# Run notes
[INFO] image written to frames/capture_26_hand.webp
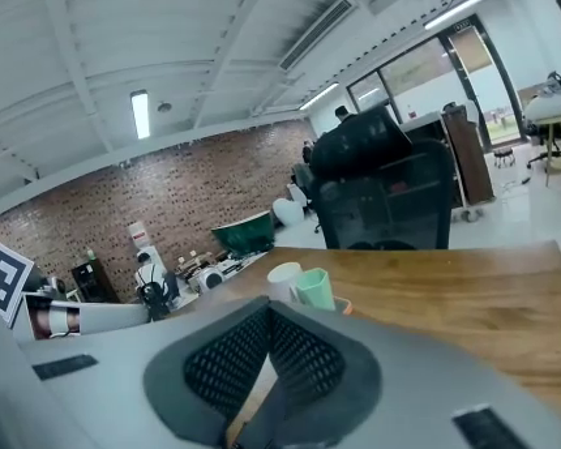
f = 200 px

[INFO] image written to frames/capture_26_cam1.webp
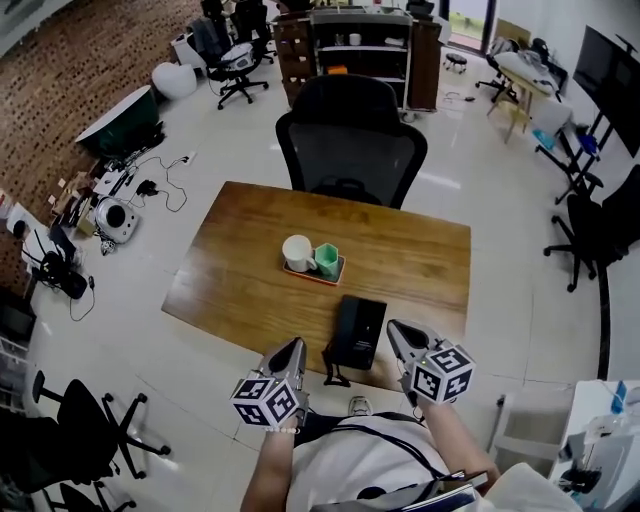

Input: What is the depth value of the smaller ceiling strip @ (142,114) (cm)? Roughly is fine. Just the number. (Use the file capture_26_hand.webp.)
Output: 178
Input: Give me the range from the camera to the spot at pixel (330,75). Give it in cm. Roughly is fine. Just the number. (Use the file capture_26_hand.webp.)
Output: 335
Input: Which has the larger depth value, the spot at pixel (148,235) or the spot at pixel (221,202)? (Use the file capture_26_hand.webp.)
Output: spot at pixel (221,202)
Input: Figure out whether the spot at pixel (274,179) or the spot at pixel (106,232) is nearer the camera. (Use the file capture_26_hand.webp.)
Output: spot at pixel (106,232)
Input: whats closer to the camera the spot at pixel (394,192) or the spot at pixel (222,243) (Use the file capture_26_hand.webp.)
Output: spot at pixel (394,192)
